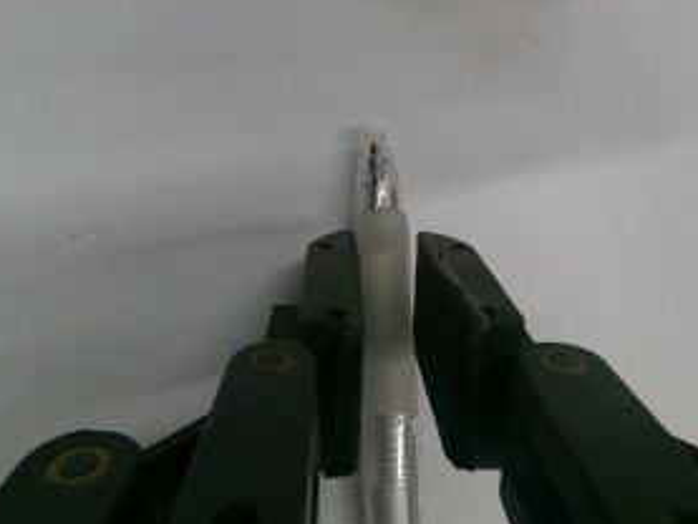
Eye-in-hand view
A string stretched from the spot at pixel [384, 230] to the spot at pixel [646, 172] would measure 3.6 inches.
Comparing the spot at pixel [646, 172] and the spot at pixel [384, 230], the smaller distance from the camera belongs to the spot at pixel [384, 230].
Along the camera's viewing axis, the spot at pixel [23, 379] is 3.3 inches out.
The spot at pixel [424, 444] lies at a distance from the spot at pixel [553, 447] of about 1.7 inches.
Of the spot at pixel [379, 28] and the spot at pixel [553, 447], the more distant from the viewpoint is the spot at pixel [379, 28].
In this image, the depth of the spot at pixel [424, 444] is roughly 4.0 inches.
The spot at pixel [376, 457] lies at roughly 3.8 inches from the camera.
